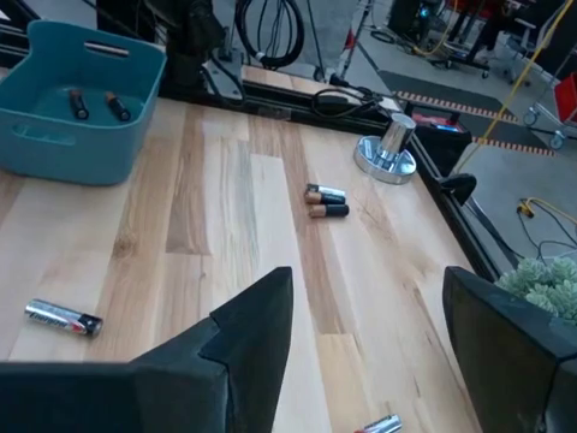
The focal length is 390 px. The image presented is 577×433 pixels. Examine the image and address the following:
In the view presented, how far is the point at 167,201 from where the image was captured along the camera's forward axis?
1.395ft

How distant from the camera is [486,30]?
4286 millimetres

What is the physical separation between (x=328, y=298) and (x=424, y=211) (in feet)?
0.784

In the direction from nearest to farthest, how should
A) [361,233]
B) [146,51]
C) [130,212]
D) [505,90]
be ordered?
1. [130,212]
2. [361,233]
3. [146,51]
4. [505,90]

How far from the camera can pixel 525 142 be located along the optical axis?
3283mm

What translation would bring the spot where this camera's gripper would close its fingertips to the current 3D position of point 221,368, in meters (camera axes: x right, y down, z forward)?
(-0.033, 0.004, -0.046)

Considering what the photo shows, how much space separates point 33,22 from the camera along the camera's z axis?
1.501 feet

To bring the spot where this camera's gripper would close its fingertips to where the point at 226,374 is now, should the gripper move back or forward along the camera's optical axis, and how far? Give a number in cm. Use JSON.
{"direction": "back", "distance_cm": 4.5}

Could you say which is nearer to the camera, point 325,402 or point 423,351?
point 325,402

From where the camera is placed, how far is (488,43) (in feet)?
14.373

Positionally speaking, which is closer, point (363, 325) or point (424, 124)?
point (363, 325)

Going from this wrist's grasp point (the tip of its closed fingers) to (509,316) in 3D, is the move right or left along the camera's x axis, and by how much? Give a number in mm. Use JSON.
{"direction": "right", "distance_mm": 19}

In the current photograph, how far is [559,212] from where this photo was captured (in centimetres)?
252.3

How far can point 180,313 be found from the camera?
13.02 inches

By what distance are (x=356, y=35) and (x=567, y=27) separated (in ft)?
8.482

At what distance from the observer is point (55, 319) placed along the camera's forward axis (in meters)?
0.295

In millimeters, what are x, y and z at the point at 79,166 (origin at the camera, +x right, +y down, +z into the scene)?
(-195, -47, 388)

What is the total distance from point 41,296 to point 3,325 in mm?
30

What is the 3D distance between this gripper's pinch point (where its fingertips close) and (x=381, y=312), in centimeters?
29.5

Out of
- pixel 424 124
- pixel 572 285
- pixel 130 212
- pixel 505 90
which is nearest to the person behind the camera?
pixel 572 285

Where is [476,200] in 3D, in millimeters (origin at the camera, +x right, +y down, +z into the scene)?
(1192, -104, 2344)

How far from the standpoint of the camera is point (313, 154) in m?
0.568

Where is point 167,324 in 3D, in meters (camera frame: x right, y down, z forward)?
(-0.095, 0.086, 0.321)

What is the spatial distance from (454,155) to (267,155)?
1.776 meters

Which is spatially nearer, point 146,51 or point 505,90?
point 146,51

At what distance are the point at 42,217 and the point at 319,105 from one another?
16.34 inches

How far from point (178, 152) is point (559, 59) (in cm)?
431.6
